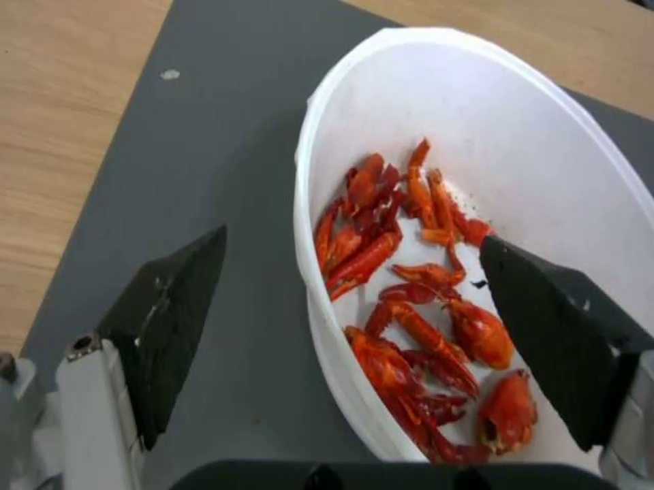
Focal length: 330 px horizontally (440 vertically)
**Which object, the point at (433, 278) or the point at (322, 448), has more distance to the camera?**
point at (433, 278)

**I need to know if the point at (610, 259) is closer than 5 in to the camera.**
No

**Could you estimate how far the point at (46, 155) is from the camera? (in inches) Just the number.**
9.2

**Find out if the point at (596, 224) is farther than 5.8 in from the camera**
Yes

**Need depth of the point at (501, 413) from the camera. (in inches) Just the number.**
8.3

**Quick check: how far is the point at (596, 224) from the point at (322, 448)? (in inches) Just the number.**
8.6

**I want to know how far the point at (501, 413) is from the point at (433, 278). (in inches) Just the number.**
3.1

